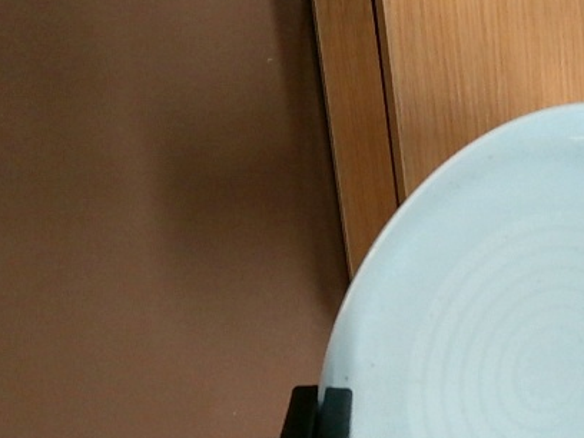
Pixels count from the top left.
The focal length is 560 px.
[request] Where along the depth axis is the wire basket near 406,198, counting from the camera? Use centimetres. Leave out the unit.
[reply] No wire basket in this image
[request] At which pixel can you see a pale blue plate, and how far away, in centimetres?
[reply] 571,334, 17.2 cm
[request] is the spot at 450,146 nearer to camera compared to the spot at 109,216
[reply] Yes
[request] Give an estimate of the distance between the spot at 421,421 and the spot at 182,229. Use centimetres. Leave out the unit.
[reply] 28.3
